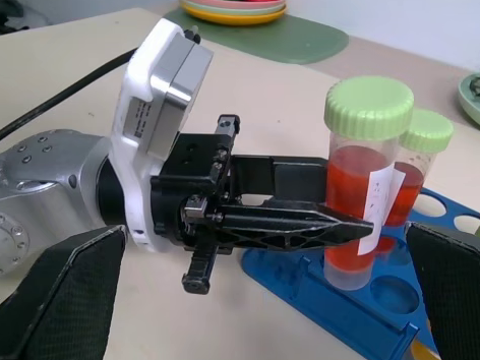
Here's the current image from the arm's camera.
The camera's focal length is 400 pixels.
The green cap located at (367, 108) has a width of 3.4 centimetres.
Between the green cap located at (367, 108) and the blue rack located at (378, 318), the lens is nearest to the green cap.
The green cap located at (367, 108) and the blue rack located at (378, 318) sit about 12.4 centimetres from each other.
